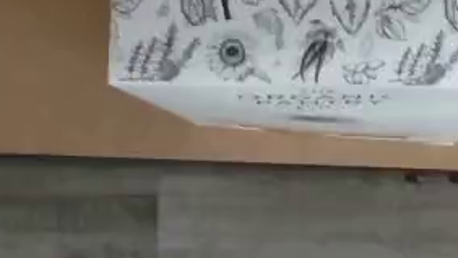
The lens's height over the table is 44.8 centimeters.
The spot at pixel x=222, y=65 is 18.3 centimeters above the table.
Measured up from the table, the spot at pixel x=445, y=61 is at 18.5 centimeters.
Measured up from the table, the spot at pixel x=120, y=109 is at 0.0 centimeters.
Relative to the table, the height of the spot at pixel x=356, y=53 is 18.5 centimeters.
